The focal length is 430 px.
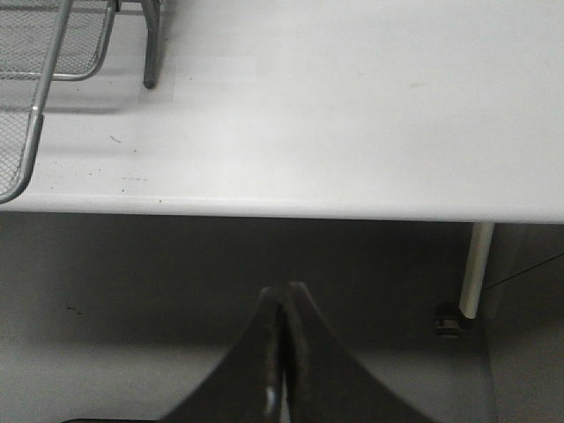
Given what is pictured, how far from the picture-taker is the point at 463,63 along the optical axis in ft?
1.339

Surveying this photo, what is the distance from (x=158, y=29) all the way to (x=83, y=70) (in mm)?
92

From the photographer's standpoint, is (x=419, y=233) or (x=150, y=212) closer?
(x=150, y=212)

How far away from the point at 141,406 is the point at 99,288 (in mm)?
293

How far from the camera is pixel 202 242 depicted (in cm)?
108.7

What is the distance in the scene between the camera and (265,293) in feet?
0.356

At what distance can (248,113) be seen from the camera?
0.387 m

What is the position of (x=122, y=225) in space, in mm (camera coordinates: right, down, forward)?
(-347, 53, 960)

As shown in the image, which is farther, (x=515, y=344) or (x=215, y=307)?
(x=215, y=307)

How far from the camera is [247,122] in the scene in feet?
1.257

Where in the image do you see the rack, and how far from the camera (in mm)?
(35, 115), 241 mm

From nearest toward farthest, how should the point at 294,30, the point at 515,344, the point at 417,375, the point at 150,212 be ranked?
the point at 150,212 < the point at 294,30 < the point at 515,344 < the point at 417,375

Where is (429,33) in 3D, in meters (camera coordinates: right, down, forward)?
(0.145, -0.162, 0.422)

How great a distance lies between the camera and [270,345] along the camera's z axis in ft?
0.269

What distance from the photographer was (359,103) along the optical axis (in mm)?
391

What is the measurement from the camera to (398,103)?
15.40 inches

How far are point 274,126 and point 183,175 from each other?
0.295 feet

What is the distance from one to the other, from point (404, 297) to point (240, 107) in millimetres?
818
